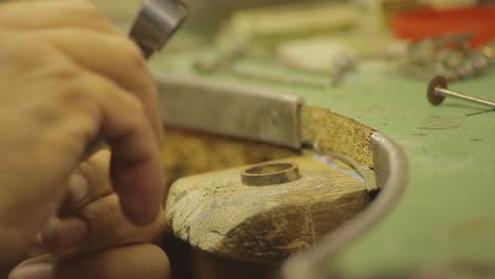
For this image, determine the depth of the worn wooden block.

roughly 36.0 cm

Not the pixel distance, the real one: how far is the metal bracket located at x=231, y=110 from the worn wooden block located at x=263, y=211?

roughly 15.5 cm

distance camera the metal bracket located at x=231, y=110

roughly 51.1 cm

